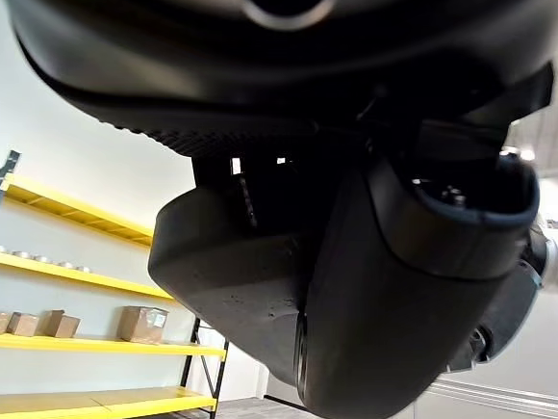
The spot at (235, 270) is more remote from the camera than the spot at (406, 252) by 3 centimeters.
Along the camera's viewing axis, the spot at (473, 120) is 6 centimeters out.
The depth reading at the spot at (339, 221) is 8 centimeters.
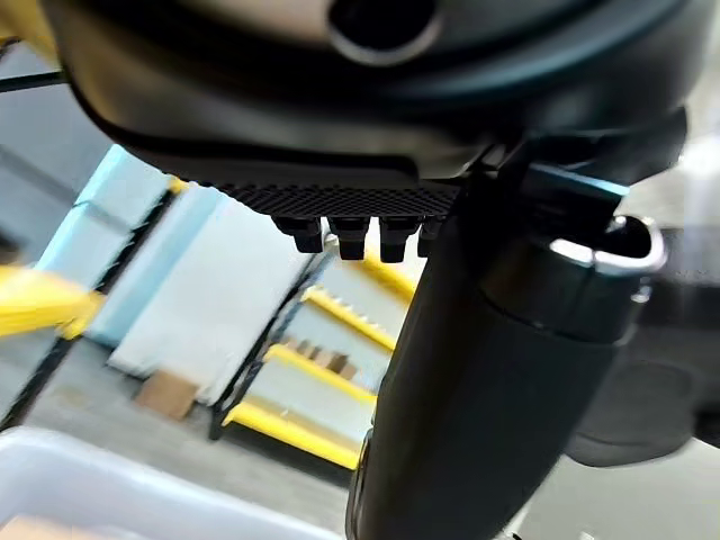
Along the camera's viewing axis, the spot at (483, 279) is 7 centimeters out.
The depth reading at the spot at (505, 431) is 8 centimeters.
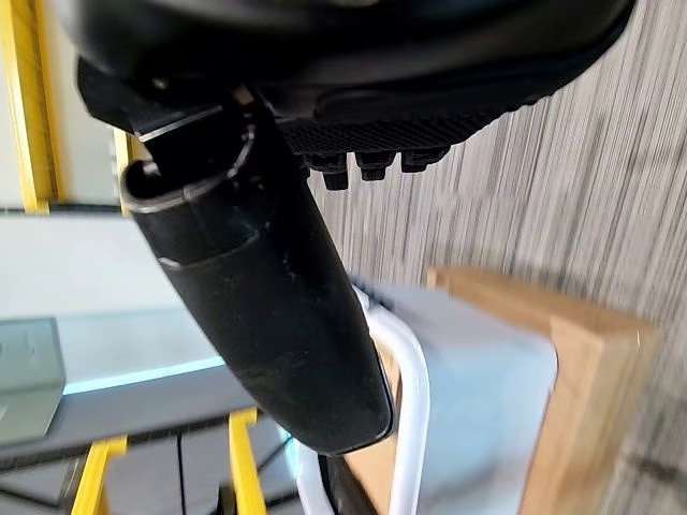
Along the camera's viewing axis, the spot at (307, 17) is 4 centimeters out.
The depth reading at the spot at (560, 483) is 45 centimeters.
